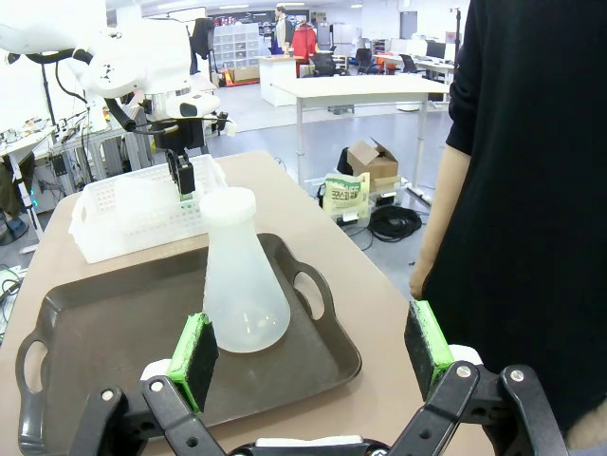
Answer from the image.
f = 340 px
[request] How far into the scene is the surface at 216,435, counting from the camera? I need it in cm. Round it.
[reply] I'd say 29cm.
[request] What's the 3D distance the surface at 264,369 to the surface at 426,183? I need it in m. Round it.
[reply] Estimated: 2.65m.
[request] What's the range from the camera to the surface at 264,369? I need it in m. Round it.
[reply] Depth: 0.35m.
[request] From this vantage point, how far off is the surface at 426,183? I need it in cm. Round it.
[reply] Depth: 271cm.
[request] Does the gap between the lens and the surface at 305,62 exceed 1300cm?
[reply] No.
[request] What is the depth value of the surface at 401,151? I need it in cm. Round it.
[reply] 345cm or so.
